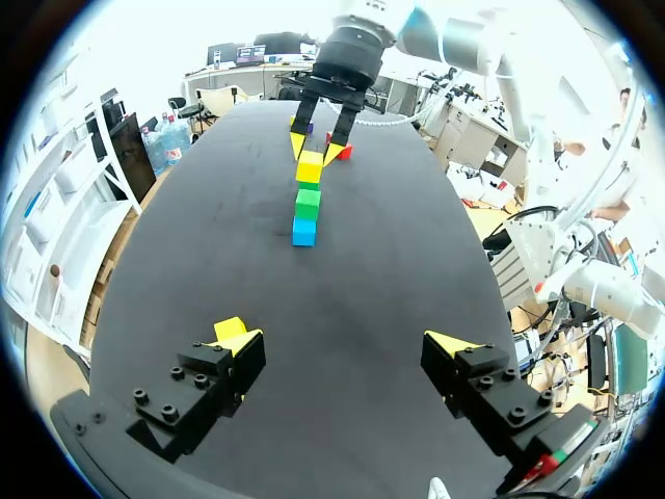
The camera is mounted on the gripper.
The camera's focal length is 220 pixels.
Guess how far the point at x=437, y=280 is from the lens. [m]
Its depth is about 0.315 meters.
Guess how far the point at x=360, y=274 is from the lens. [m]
Its depth is about 0.299 meters.
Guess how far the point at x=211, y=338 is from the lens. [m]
Its depth is about 0.213 meters.
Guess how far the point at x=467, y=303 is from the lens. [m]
Its depth is about 0.299 meters.
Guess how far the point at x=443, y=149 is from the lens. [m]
Its depth is about 1.844 meters.
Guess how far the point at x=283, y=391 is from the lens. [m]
Its depth is about 0.198 meters.
